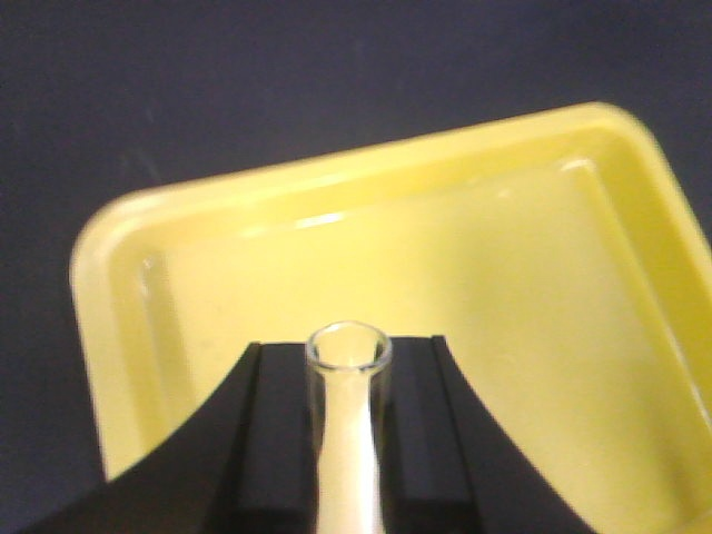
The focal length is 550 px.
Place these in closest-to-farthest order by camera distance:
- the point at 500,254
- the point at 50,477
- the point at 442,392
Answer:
the point at 442,392
the point at 50,477
the point at 500,254

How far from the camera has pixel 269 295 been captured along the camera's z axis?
0.28 metres

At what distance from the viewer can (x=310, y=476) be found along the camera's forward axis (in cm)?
8.0

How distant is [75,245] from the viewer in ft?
0.86

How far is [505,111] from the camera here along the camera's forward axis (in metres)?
0.34

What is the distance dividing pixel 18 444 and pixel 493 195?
0.27 meters

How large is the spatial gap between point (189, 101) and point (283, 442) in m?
0.25

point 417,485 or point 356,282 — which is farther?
point 356,282

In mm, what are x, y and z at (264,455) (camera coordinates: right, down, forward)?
(-12, 30, 79)

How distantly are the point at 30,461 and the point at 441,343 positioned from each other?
213mm

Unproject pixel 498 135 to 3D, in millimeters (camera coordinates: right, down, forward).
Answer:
(83, -58, 296)

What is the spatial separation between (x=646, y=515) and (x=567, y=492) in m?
0.04

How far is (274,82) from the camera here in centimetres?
30.8

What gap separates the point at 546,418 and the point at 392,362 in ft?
0.74

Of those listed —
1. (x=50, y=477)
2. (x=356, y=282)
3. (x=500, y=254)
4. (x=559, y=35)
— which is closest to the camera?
(x=50, y=477)

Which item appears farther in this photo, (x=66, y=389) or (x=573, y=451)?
(x=573, y=451)

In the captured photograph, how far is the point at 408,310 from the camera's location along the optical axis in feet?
0.95

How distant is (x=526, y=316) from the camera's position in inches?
12.01

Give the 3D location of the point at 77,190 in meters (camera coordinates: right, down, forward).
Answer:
(-0.131, -0.025, 0.269)

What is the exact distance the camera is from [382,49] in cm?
33.1

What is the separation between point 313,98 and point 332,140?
2.7cm

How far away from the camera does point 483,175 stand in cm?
31.9

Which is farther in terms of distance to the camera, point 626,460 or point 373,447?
point 626,460
